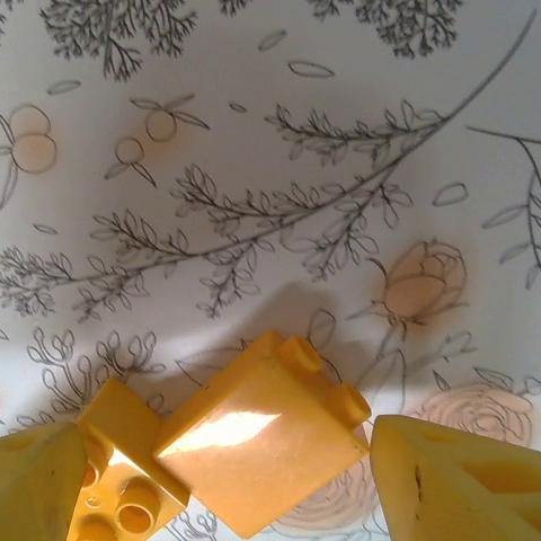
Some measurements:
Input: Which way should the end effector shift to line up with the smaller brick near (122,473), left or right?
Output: left
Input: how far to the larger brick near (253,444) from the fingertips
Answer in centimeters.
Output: around 0.7 centimeters
